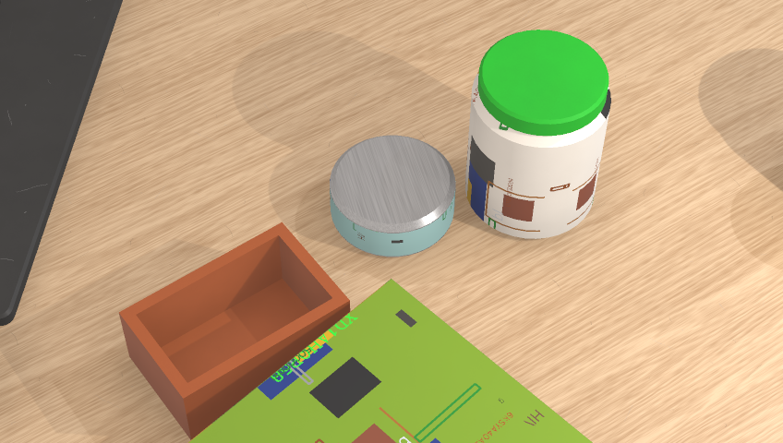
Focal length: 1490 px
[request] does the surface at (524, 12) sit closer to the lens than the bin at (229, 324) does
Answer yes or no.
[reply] no
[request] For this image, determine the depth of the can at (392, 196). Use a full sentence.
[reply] From the lens, the can at (392, 196) is about 989 mm away.
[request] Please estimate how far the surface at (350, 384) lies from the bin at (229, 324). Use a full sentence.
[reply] The segment joining the surface at (350, 384) and the bin at (229, 324) has a length of 123 mm.
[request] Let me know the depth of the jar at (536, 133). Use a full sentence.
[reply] From the look of it, the jar at (536, 133) is 926 mm from the camera.
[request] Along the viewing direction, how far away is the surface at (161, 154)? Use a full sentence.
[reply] The depth of the surface at (161, 154) is 1056 mm.
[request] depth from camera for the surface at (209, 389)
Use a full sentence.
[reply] The camera is separated from the surface at (209, 389) by 885 mm.
